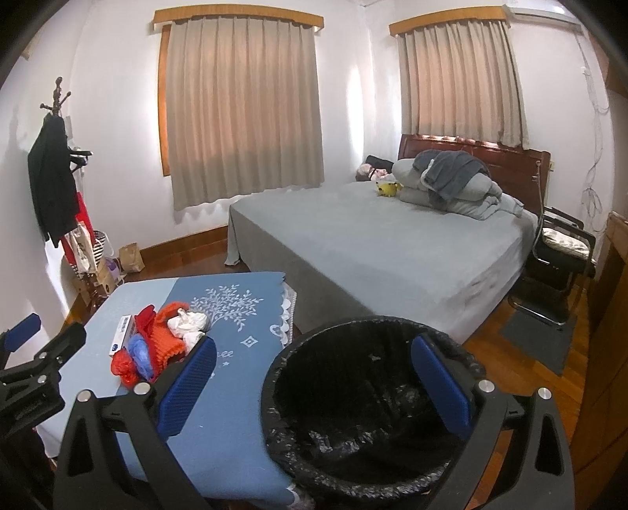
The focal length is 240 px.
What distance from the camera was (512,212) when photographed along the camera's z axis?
4.464ft

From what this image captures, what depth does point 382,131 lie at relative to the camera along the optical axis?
9.290 ft

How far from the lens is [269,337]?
17.55 inches

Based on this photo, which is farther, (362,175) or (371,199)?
(362,175)

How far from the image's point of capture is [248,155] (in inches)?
83.97

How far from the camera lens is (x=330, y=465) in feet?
1.084

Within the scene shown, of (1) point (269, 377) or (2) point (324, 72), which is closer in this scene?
(1) point (269, 377)

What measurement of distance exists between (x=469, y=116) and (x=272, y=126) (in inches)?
79.63

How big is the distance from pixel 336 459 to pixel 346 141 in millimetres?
3118

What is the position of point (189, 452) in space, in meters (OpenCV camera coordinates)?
(-0.174, 0.256, 0.224)

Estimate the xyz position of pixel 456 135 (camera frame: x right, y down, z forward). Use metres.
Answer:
(1.467, -1.362, 1.909)

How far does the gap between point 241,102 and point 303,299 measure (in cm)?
205.2

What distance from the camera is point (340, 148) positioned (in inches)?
107.57

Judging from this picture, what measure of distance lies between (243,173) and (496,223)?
7.166ft

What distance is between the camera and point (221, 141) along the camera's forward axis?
76.05 inches

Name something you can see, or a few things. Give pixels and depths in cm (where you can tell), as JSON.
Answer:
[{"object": "black bag", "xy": [361, 396], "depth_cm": 41.9}, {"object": "black chair", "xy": [561, 255]}, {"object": "grey bed", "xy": [373, 251], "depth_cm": 86.0}, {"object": "yellow toy", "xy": [387, 188], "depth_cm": 180.0}]

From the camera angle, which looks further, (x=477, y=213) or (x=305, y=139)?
(x=305, y=139)

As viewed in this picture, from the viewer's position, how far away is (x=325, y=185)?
2829 millimetres
